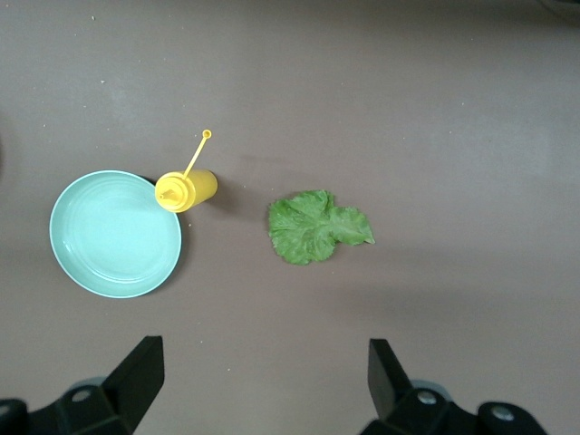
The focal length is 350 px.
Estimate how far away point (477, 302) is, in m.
0.582
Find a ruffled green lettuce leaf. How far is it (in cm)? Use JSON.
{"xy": [317, 226], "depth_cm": 54.9}
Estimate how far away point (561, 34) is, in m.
0.518
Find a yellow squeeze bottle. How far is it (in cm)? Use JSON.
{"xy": [186, 189], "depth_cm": 39.6}
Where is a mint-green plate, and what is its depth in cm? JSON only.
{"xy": [113, 233], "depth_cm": 54.8}
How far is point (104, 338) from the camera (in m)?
0.584
